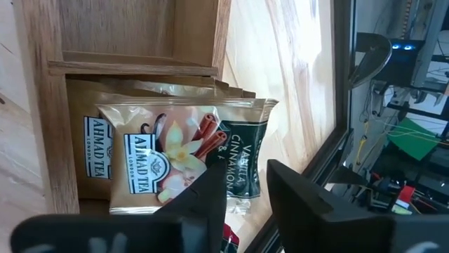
Q1. how do i move the hand so it points straight at the wooden tray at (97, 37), left/right and up/down
Give it in centimetres. Reply in plain English.
A1. Centering the claw on the wooden tray means moving it 7.5 centimeters left and 5.8 centimeters up.

Q2. Estimate depth: the wooden tray. Give it in centimetres. Reply in plain English.
A2. From the lens, the wooden tray is about 11.4 centimeters away.

